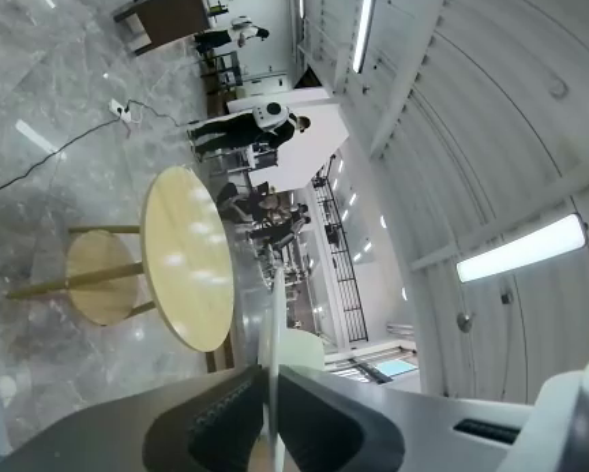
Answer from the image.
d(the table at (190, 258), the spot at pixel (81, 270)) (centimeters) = 44
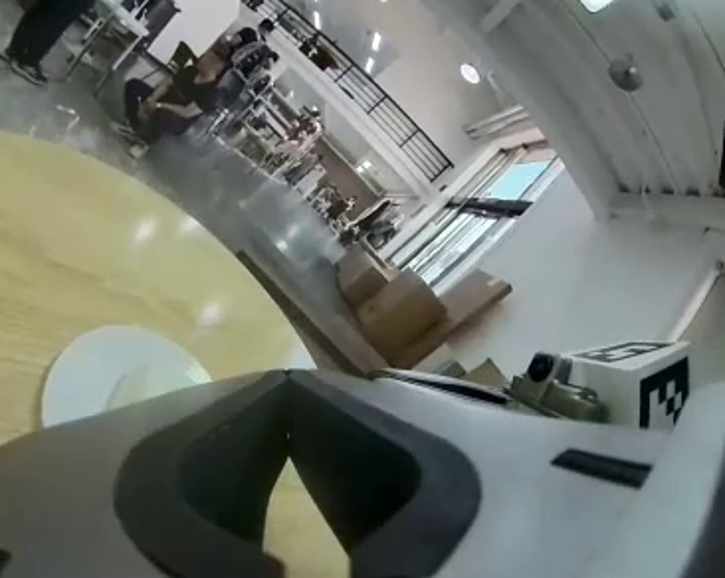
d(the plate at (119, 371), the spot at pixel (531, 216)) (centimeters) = 357
